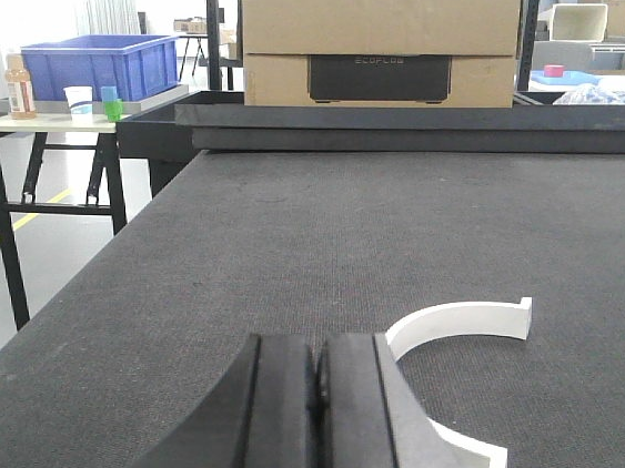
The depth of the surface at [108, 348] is 41 centimeters.
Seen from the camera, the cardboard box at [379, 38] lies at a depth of 90 centimeters.
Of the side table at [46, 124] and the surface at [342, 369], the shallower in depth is the surface at [342, 369].
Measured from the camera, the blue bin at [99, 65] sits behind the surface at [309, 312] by 96 centimeters.
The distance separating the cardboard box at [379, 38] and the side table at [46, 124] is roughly 89 centimeters.
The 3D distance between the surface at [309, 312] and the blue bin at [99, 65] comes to 122 centimeters.
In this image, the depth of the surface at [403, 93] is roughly 93 centimeters.
